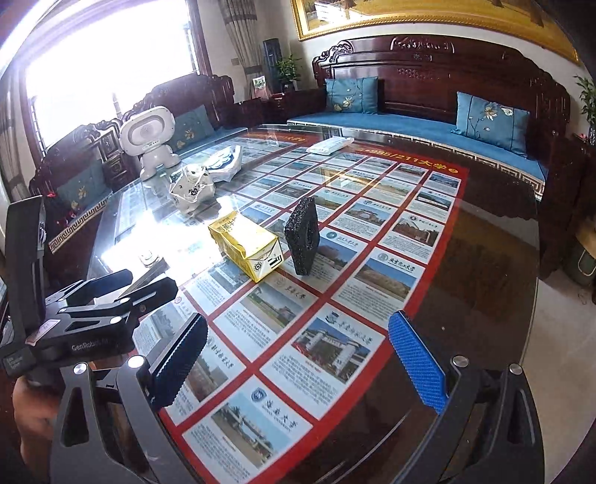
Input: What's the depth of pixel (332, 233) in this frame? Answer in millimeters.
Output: 324mm
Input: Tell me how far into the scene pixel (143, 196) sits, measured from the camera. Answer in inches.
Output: 25.7in
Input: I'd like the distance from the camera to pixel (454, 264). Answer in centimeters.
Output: 23.8cm
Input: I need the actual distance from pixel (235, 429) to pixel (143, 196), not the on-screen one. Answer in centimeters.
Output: 77.8cm
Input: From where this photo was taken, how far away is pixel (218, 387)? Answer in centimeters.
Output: 18.0cm
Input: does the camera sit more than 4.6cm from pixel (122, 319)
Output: Yes
